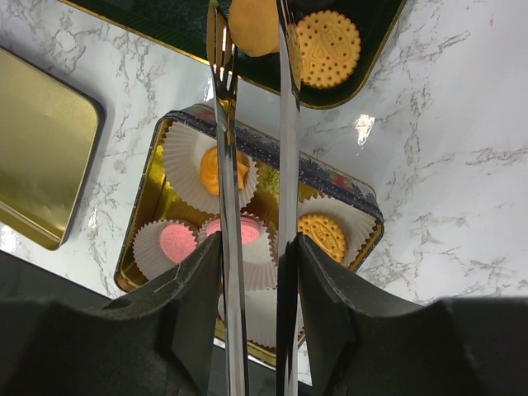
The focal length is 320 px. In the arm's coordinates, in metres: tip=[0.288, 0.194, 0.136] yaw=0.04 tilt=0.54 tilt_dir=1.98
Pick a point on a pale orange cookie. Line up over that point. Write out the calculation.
Pale orange cookie: at (252, 24)
Spot straight below the gripper: (291, 170)
Gap right in the image ≈ -0.026 m
Gap up in the image ≈ 0.104 m
Image right, in the arm's axes = (cos(yaw), sin(yaw)) = (cos(0.04), sin(0.04)) = (0.999, 0.040)
Image up, in the arm's axes = (-sin(yaw), cos(yaw)) = (-0.040, 0.999)
Move = gap right * image right + gap up * image up = -0.026 * (0.999, 0.040) + 0.104 * (-0.040, 0.999) = (-0.030, 0.103) m
New position = tip + move = (0.288, 0.194) + (-0.030, 0.103) = (0.258, 0.297) m
Distance to move = sqrt((-0.030)^2 + 0.103^2) = 0.107 m
Lined up already (within 0.02 m)? 0.107 >= 0.02, so no
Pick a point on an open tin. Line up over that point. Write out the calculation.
Open tin: at (351, 191)
Spot straight below the gripper: (291, 170)
Gap right in the image ≈ 0.046 m
Gap up in the image ≈ -0.002 m
Image right, in the arm's axes = (cos(yaw), sin(yaw)) = (cos(0.04), sin(0.04)) = (0.999, 0.040)
Image up, in the arm's axes = (-sin(yaw), cos(yaw)) = (-0.040, 0.999)
Move = gap right * image right + gap up * image up = 0.046 * (0.999, 0.040) + (-0.002) * (-0.040, 0.999) = (0.046, 0.000) m
New position = tip + move = (0.288, 0.194) + (0.046, 0.000) = (0.334, 0.194) m
Distance to move = sqrt(0.046^2 + 0.000^2) = 0.046 m
Lined up already (within 0.02 m)? 0.046 >= 0.02, so no
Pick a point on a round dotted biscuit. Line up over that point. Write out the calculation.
Round dotted biscuit: at (328, 48)
Spot straight below the gripper: (291, 170)
Gap right in the image ≈ 0.024 m
Gap up in the image ≈ 0.090 m
Image right, in the arm's axes = (cos(yaw), sin(yaw)) = (cos(0.04), sin(0.04)) = (0.999, 0.040)
Image up, in the arm's axes = (-sin(yaw), cos(yaw)) = (-0.040, 0.999)
Move = gap right * image right + gap up * image up = 0.024 * (0.999, 0.040) + 0.090 * (-0.040, 0.999) = (0.020, 0.091) m
New position = tip + move = (0.288, 0.194) + (0.020, 0.091) = (0.308, 0.285) m
Distance to move = sqrt(0.020^2 + 0.091^2) = 0.093 m
Lined up already (within 0.02 m)? 0.093 >= 0.02, so no
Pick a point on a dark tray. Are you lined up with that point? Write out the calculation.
Dark tray: at (379, 24)
Spot straight below the gripper: (291, 170)
Gap right in the image ≈ 0.055 m
Gap up in the image ≈ 0.104 m
Image right, in the arm's axes = (cos(yaw), sin(yaw)) = (cos(0.04), sin(0.04)) = (0.999, 0.040)
Image up, in the arm's axes = (-sin(yaw), cos(yaw)) = (-0.040, 0.999)
Move = gap right * image right + gap up * image up = 0.055 * (0.999, 0.040) + 0.104 * (-0.040, 0.999) = (0.051, 0.106) m
New position = tip + move = (0.288, 0.194) + (0.051, 0.106) = (0.339, 0.300) m
Distance to move = sqrt(0.051^2 + 0.106^2) = 0.118 m
Lined up (within 0.02 m)? 0.118 >= 0.02, so no
